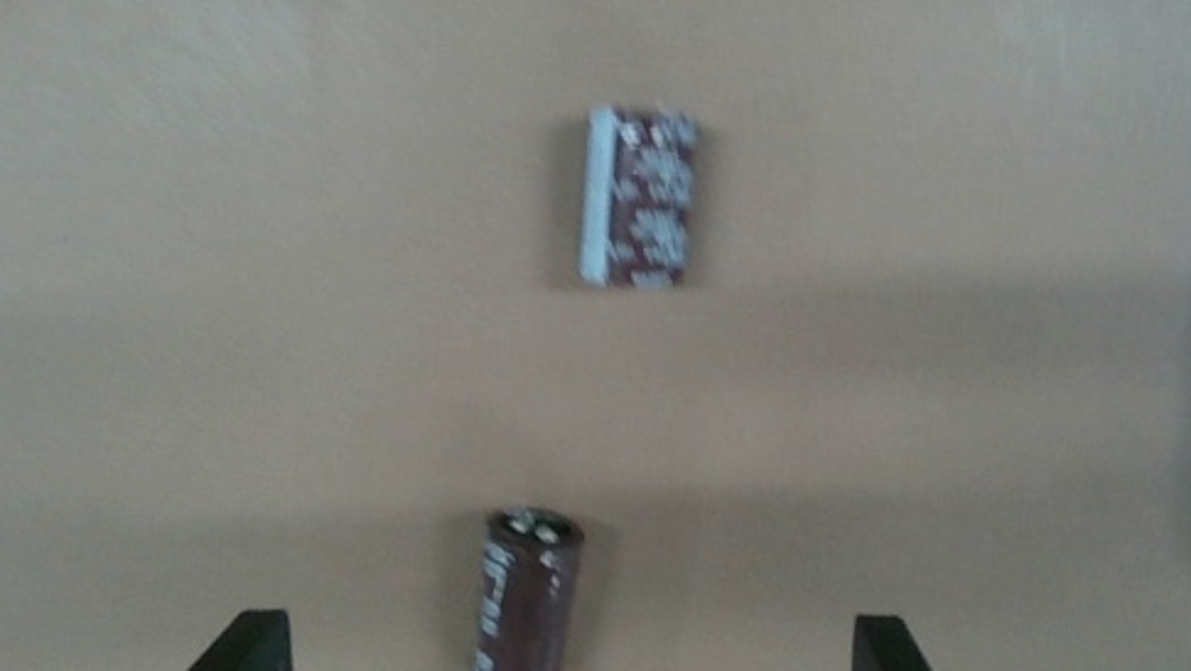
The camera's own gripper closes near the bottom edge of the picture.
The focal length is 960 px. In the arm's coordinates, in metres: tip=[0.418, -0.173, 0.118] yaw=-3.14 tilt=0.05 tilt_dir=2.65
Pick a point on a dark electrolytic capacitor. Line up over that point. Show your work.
Dark electrolytic capacitor: pixel (534, 544)
Where the gripper would land: (580, 467)
Error right in the picture ≈ -0.013 m
Error up in the picture ≈ -0.015 m
Picture right, in the arm's axes = (cos(yaw), sin(yaw)) = (cos(-3.14), sin(-3.14)) = (-1.000, -0.002)
Picture up, in the arm's axes = (-sin(yaw), cos(yaw)) = (0.002, -1.000)
Move = error right × picture right + error up × picture up = -0.013 × (-1.000, -0.002) + (-0.015) × (0.002, -1.000) = (0.013, 0.015) m
Goal = tip + move = (0.418, -0.173) + (0.013, 0.015) = (0.431, -0.158) m
Length of the move = √(0.013² + 0.015²) = 0.01985 m
Lined up before the move (within 0.02 m)? 0.01985 < 0.02, so yes
